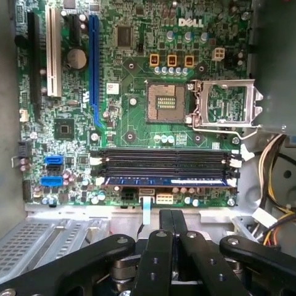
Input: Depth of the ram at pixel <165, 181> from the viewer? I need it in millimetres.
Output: 260mm
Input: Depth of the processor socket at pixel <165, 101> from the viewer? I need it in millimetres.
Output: 265mm
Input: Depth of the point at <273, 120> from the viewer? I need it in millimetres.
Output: 220mm
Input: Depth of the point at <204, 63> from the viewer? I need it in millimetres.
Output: 260mm
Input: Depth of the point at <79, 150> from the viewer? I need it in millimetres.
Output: 273mm
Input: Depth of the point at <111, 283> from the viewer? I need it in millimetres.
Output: 107mm
